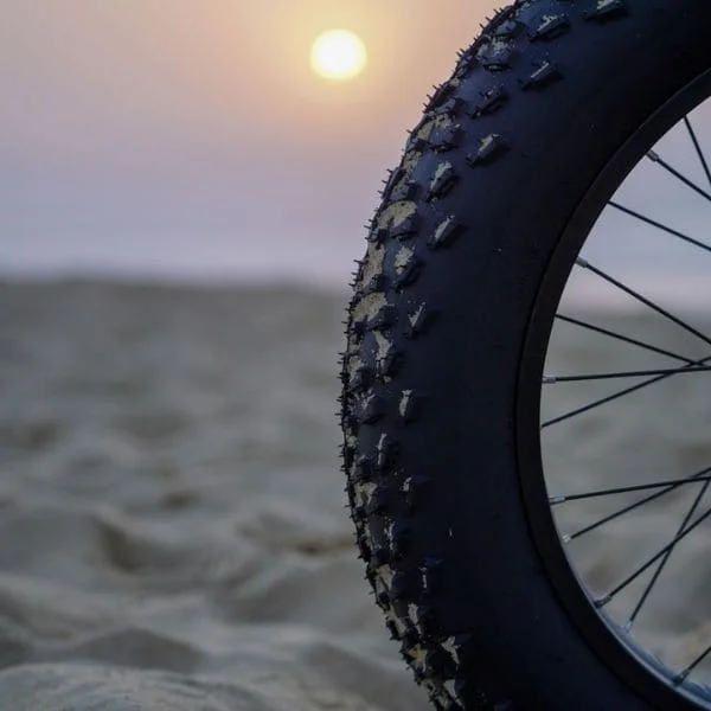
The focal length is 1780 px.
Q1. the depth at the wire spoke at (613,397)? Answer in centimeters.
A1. 99.4 cm

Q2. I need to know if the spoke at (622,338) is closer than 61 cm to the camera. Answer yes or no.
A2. no

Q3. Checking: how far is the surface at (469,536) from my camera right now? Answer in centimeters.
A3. 91.7 cm

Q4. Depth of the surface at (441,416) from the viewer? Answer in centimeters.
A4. 91.2 cm

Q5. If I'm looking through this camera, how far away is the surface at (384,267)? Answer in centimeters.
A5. 94.9 cm

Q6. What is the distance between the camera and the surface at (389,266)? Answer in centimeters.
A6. 94.4 cm

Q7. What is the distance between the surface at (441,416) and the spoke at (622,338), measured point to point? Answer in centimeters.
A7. 14.1 cm

